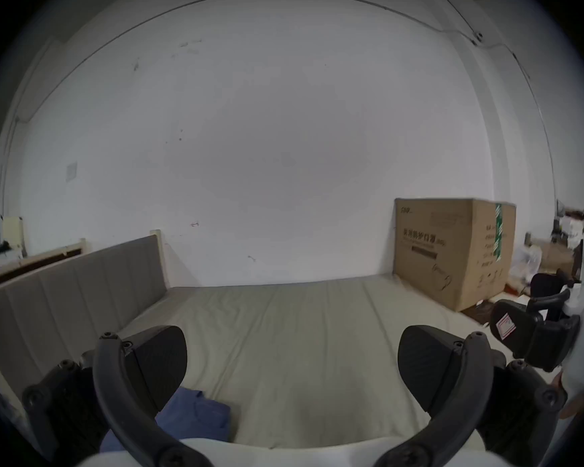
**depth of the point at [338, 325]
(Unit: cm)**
about 65.3 cm

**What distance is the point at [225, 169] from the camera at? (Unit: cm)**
about 101.0 cm

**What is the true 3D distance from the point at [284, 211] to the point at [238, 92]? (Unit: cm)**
about 80.6 cm

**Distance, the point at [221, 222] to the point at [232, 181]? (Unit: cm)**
about 24.8 cm

